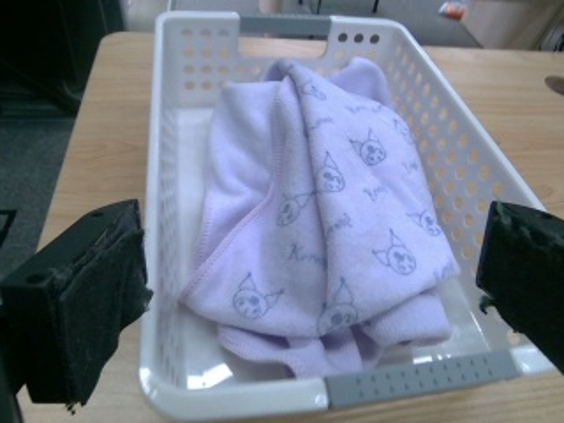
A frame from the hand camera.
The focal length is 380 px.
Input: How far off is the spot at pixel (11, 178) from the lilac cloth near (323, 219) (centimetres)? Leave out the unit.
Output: 118.6
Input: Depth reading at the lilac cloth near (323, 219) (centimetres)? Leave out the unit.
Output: 20.9
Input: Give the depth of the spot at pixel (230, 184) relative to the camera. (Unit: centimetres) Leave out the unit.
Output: 28.0
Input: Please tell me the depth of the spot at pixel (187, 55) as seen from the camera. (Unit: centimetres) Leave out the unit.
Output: 32.0
